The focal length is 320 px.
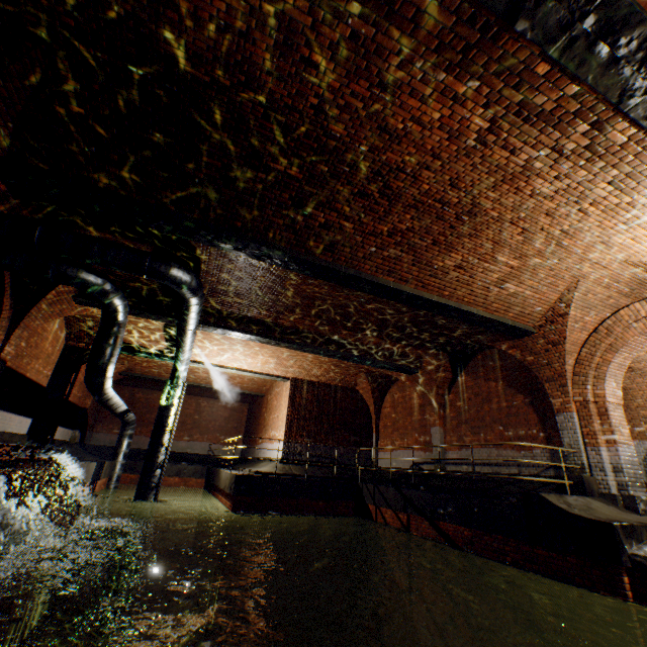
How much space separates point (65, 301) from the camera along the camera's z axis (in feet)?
30.2

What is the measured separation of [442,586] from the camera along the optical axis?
8.59 m

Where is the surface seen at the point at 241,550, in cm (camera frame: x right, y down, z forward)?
(-278, 765, 1091)

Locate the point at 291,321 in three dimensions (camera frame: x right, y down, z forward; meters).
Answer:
(-1.04, -0.05, 10.53)

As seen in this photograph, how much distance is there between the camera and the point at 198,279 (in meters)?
8.05

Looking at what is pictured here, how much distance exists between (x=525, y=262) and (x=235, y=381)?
16.1 m

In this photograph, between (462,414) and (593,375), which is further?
(462,414)

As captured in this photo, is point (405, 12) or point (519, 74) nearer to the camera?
point (405, 12)

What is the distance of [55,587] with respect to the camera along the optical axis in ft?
34.1

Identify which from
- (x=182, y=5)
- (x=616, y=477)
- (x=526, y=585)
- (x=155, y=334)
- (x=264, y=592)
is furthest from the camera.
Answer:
(x=155, y=334)

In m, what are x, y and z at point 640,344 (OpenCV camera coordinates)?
(7.95, 0.52, 8.12)

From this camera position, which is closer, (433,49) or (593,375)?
(433,49)

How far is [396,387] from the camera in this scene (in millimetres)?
16250

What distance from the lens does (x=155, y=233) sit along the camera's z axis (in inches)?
262

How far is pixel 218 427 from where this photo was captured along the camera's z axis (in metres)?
23.2

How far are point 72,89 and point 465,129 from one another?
207 inches

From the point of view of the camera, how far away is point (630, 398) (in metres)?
11.5

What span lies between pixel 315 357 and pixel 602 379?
9400mm

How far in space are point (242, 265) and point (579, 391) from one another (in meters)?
9.32

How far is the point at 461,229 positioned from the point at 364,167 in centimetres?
238

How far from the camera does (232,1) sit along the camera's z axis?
3.32 m

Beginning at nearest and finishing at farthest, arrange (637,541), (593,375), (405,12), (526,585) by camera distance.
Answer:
1. (405,12)
2. (637,541)
3. (526,585)
4. (593,375)

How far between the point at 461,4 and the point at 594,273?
6526 millimetres
